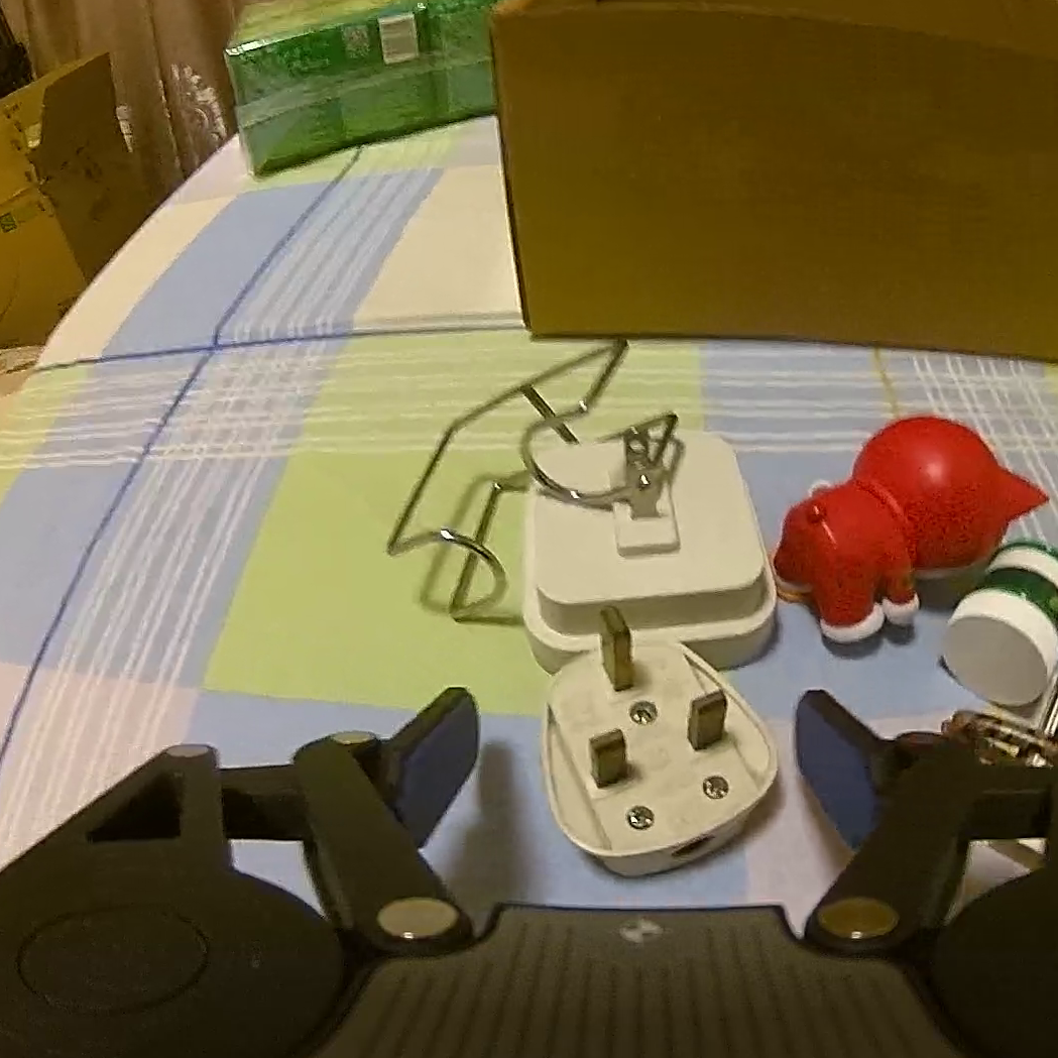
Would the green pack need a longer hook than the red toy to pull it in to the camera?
yes
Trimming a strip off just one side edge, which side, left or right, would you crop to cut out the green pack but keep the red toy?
left
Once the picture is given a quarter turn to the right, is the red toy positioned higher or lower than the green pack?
lower
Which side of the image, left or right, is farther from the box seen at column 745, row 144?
left
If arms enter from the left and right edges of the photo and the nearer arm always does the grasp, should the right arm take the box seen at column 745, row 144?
yes
